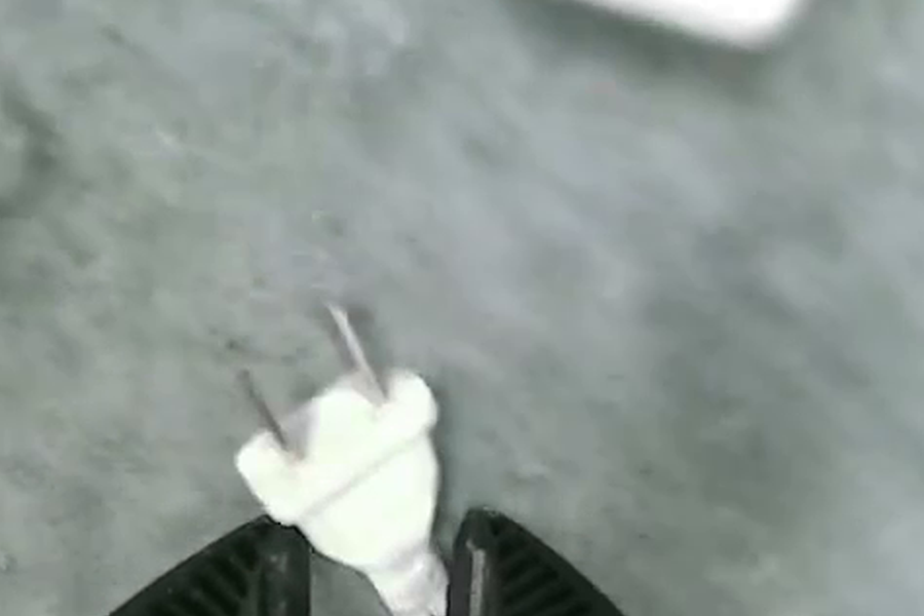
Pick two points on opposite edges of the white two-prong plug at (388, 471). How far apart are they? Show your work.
True span ~ 2.4 cm
Endpoints: (318, 551), (437, 417)
Apparent span = sqrt((437 - 318)**2 + (551 - 417)**2) = 179 px
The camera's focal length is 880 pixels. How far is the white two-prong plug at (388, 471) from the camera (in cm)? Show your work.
Depth = focal length * true span / apparent span = 880 * 2.4 / 179 = 11.8 cm
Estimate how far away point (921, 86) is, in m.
0.10
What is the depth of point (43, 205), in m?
0.11
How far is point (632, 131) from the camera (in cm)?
10.3
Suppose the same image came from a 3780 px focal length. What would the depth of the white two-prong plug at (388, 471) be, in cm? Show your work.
Depth = focal length * true span / apparent span = 3780 * 2.4 / 179 = 50.7 cm
